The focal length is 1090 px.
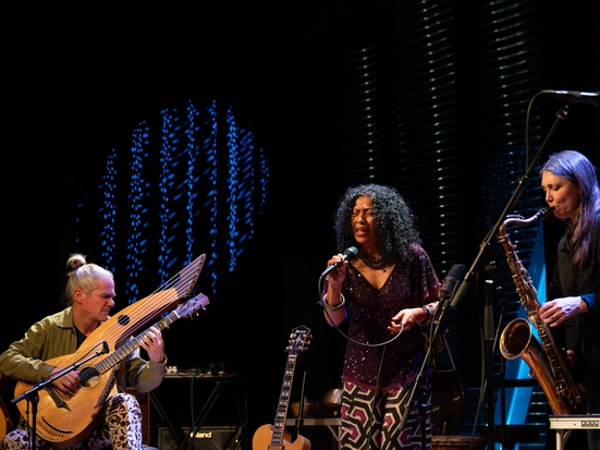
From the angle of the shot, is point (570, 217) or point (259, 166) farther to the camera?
point (259, 166)

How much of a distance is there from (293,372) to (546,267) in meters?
2.18

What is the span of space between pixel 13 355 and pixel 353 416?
2.08 meters

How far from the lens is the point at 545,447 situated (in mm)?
7455

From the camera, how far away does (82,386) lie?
5.79 m

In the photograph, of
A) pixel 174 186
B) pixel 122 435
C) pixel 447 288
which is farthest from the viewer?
pixel 174 186

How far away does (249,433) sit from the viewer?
822 cm

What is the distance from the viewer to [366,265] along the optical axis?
4879 mm

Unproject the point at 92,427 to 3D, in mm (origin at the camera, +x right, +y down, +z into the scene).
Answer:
(-1076, 1053, 5782)

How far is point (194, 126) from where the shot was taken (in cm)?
941

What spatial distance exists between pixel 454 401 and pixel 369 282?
2.10m

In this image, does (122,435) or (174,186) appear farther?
(174,186)

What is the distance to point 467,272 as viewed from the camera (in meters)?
3.64

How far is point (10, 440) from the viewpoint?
5811 mm

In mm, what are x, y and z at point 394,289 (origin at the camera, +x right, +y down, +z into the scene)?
(416, 282, 4771)

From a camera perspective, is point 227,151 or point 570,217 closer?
point 570,217

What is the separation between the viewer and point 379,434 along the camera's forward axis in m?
4.75

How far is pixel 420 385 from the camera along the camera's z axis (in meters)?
4.17

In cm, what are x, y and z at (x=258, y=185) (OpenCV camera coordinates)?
(-35, -34, 939)

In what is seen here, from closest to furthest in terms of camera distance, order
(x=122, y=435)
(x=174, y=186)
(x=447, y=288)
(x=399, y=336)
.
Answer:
(x=447, y=288), (x=399, y=336), (x=122, y=435), (x=174, y=186)

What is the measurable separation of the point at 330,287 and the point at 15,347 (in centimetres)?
220

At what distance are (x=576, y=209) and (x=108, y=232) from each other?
17.8 feet

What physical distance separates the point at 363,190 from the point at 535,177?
3001mm
